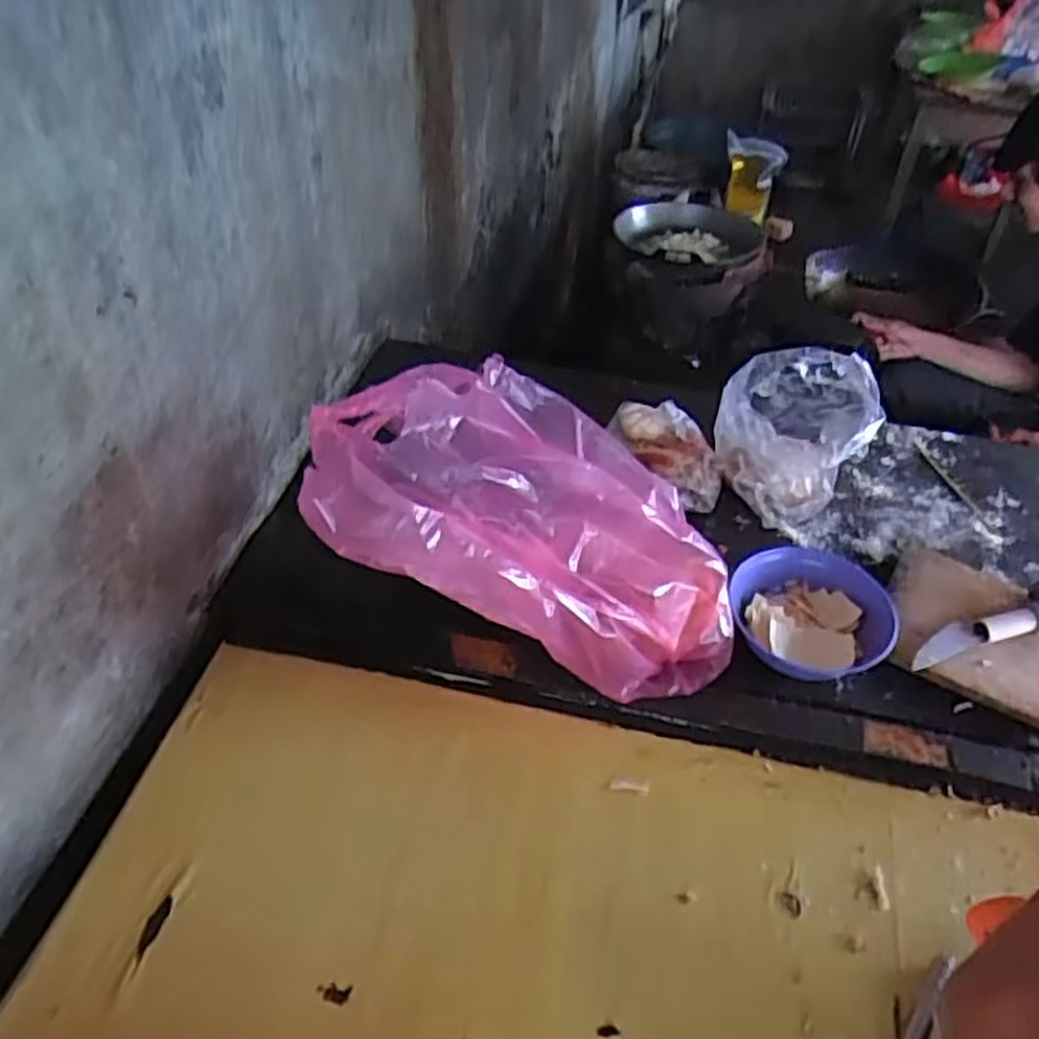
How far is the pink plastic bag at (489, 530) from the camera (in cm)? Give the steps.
Edge pixels: (312, 407), (732, 628)
Real size ≈ 39.9 cm
Apparent size = √((732 − 312)² + (628 − 407)²) = 475 px
Focal length ≈ 840 px
Depth = focal length × real size ÷ apparent size = 840 × 39.9 ÷ 475 = 70.6 cm
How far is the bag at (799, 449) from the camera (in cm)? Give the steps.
Edge pixels: (793, 347), (793, 527)
Real size ≈ 19.7 cm
Apparent size = 527 − 347 = 180 px
Depth = focal length × real size ÷ apparent size = 840 × 19.7 ÷ 180 = 91.9 cm
